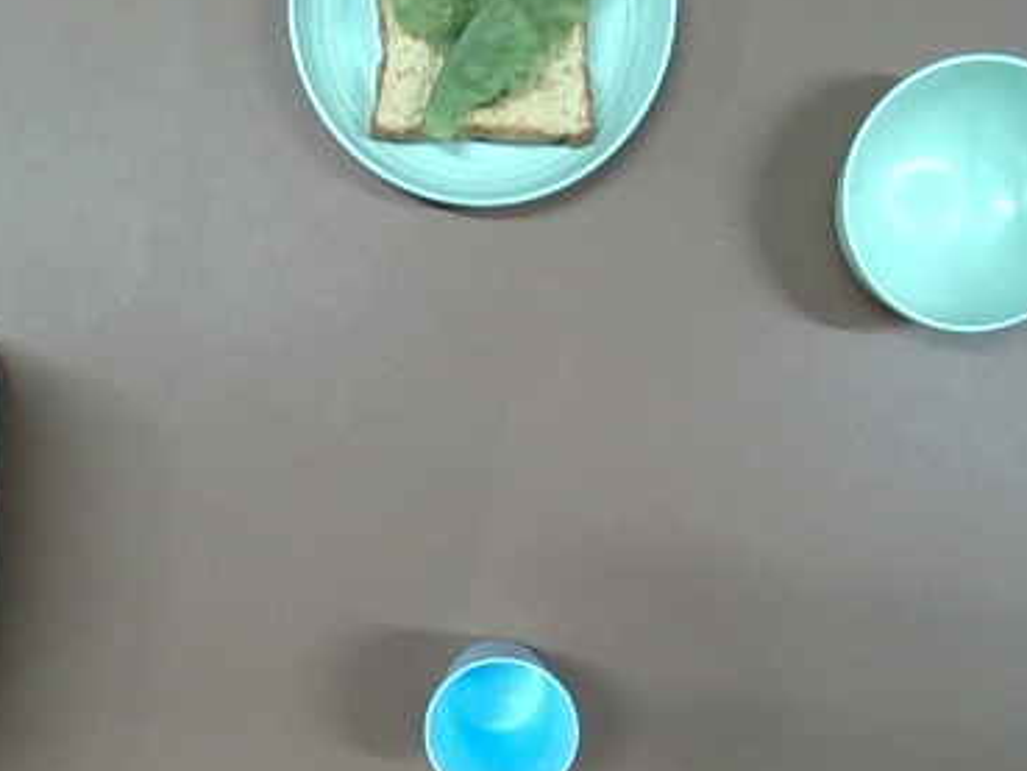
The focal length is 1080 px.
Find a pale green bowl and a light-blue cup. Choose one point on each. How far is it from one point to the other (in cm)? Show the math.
Pale green bowl: pixel (972, 199), depth ≈ 57.6 cm
Light-blue cup: pixel (502, 722), depth ≈ 60.9 cm
Difference in the image plane ≈ 38.1 cm
Depth difference = 60.9 - 57.6 = 3.3 cm
Distance = √(difference in the image plane² + depth difference²) = √(38.1² + 3.3²) = 38.2 cm
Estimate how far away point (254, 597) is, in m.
0.616
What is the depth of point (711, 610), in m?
0.619
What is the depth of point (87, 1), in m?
0.570
